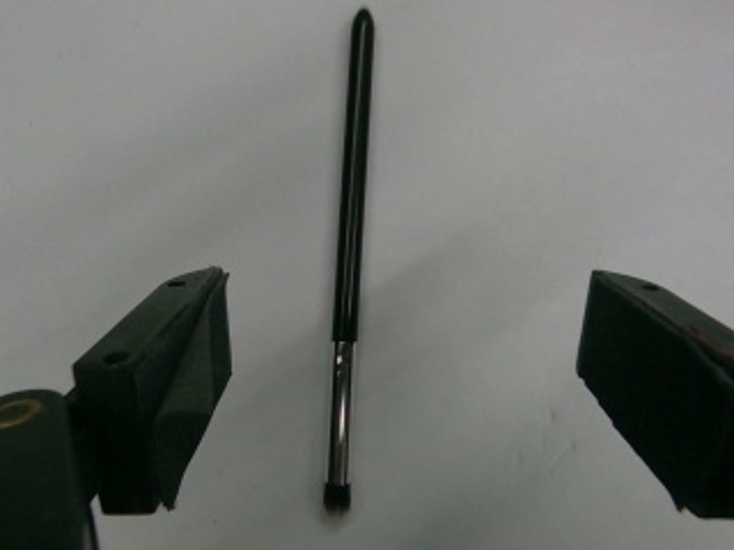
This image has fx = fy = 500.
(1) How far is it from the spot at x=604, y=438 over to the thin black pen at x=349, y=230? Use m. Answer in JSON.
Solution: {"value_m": 0.097}
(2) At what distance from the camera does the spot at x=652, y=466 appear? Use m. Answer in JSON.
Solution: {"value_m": 0.079}
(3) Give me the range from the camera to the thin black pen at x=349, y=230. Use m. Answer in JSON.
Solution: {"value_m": 0.147}
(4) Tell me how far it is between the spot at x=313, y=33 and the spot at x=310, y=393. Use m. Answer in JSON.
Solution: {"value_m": 0.111}
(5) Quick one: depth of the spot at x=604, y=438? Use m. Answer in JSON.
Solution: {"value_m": 0.148}
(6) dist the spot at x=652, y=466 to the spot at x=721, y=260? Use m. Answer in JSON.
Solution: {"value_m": 0.105}
